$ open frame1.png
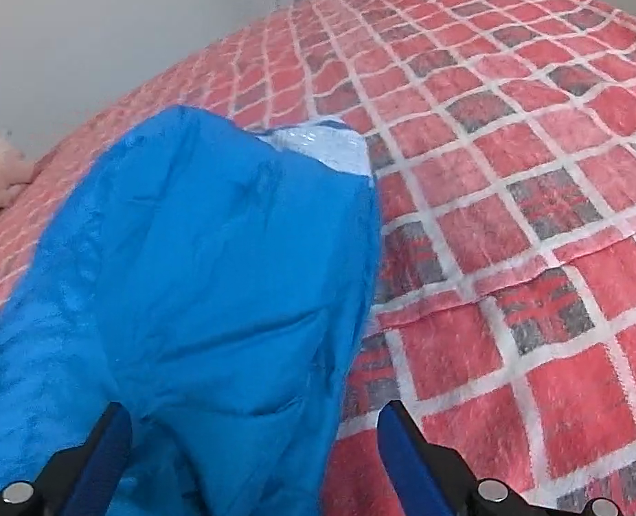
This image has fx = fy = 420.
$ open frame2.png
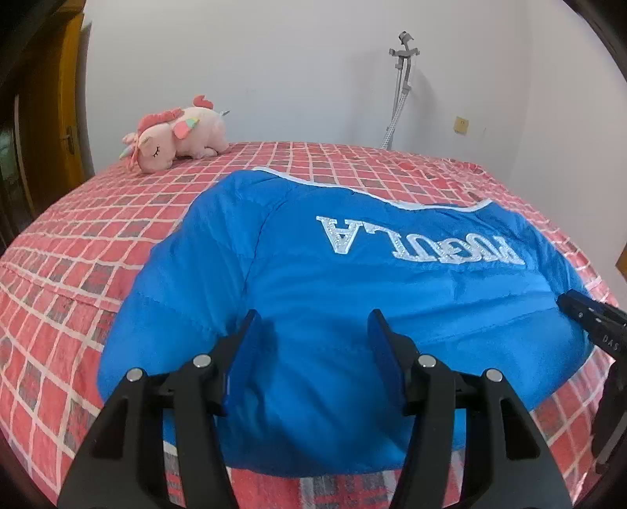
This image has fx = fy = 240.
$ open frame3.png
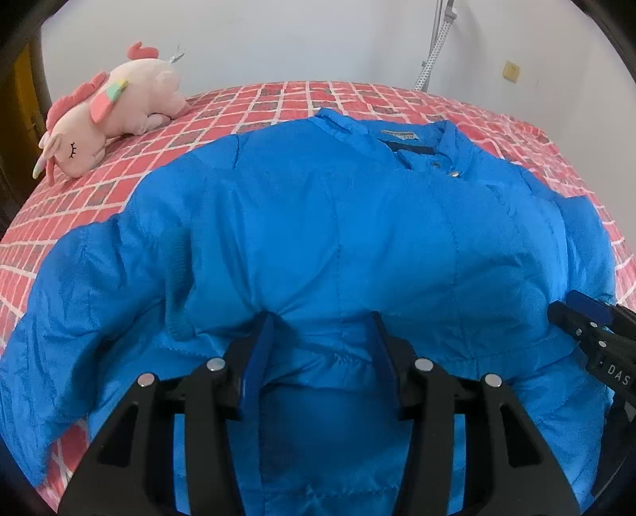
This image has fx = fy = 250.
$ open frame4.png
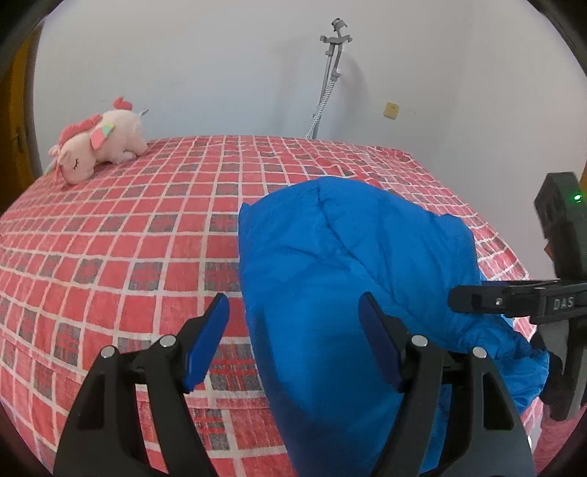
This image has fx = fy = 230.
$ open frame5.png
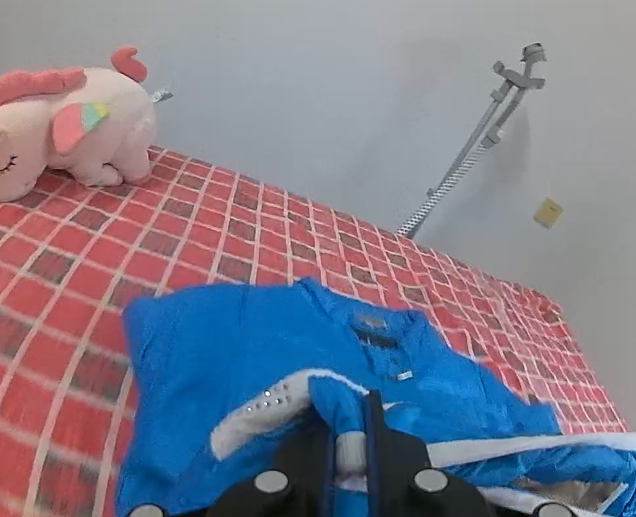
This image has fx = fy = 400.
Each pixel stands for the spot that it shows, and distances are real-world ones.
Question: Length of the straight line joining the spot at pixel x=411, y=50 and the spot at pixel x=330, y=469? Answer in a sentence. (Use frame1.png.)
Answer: A string stretched from the spot at pixel x=411, y=50 to the spot at pixel x=330, y=469 would measure 374 millimetres.

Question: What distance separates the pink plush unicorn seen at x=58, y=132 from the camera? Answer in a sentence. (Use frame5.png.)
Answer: The range from the camera to the pink plush unicorn seen at x=58, y=132 is 376 millimetres.

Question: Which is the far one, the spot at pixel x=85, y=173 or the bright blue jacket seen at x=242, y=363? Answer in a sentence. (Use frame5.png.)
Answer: Of the spot at pixel x=85, y=173 and the bright blue jacket seen at x=242, y=363, the one sitting further away is the spot at pixel x=85, y=173.

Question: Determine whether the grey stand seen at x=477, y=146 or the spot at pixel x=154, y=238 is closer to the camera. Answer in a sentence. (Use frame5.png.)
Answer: Depth-wise, of the grey stand seen at x=477, y=146 and the spot at pixel x=154, y=238, the nearer is the spot at pixel x=154, y=238.

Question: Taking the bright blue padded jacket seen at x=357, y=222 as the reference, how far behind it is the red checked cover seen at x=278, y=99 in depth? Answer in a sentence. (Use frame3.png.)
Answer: With the bright blue padded jacket seen at x=357, y=222 set to zero depth, the red checked cover seen at x=278, y=99 sits at 213 millimetres.

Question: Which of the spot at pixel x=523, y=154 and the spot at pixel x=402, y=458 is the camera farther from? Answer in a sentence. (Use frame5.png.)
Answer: Of the spot at pixel x=523, y=154 and the spot at pixel x=402, y=458, the one with the larger depth is the spot at pixel x=523, y=154.

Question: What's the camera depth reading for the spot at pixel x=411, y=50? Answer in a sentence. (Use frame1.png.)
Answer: The spot at pixel x=411, y=50 has a depth from the camera of 374 millimetres.

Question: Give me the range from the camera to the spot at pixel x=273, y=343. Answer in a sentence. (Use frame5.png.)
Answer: The range from the camera to the spot at pixel x=273, y=343 is 354 millimetres.

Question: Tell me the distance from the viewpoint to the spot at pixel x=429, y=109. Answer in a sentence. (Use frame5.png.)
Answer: Relative to the camera, the spot at pixel x=429, y=109 sits at a depth of 1043 millimetres.

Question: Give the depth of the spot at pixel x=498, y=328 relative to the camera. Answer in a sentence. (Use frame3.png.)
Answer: The camera sees the spot at pixel x=498, y=328 at a depth of 109 millimetres.

